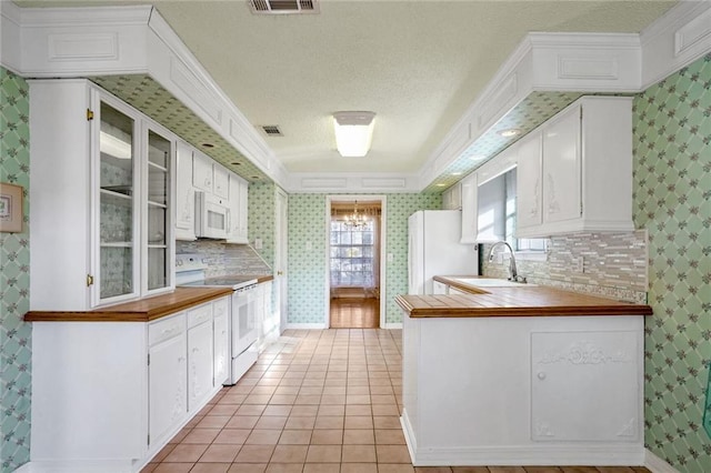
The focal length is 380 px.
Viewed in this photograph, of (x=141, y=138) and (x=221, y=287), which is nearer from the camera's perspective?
(x=141, y=138)

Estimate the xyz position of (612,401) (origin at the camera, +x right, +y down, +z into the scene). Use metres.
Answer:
(1.46, 0.94, 2.13)

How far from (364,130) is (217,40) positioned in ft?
5.47

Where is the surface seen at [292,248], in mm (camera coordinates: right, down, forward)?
(-977, 182, 5844)

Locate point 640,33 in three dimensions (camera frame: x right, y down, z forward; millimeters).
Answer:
(1573, -1119, 2072)

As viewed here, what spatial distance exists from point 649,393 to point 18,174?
3.57 m

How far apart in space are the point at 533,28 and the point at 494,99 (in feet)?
2.03

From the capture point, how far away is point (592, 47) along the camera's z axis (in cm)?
212

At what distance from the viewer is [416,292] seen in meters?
4.91

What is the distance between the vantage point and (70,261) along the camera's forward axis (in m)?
1.99

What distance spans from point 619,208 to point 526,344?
3.19ft

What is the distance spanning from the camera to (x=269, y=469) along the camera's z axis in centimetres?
209

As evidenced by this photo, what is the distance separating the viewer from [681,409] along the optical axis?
1.87 meters

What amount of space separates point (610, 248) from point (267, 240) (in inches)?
150

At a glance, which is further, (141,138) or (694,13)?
(141,138)

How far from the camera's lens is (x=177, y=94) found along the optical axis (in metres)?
2.21

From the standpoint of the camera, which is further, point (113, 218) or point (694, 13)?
point (113, 218)

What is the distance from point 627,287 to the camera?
2244 millimetres

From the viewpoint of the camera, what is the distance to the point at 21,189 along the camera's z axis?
6.32 feet

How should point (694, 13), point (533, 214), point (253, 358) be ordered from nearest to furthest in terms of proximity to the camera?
point (694, 13)
point (533, 214)
point (253, 358)

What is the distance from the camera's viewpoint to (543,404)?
2125 millimetres

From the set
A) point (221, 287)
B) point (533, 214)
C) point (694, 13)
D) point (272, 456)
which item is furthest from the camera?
point (221, 287)

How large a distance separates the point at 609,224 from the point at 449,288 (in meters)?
1.97
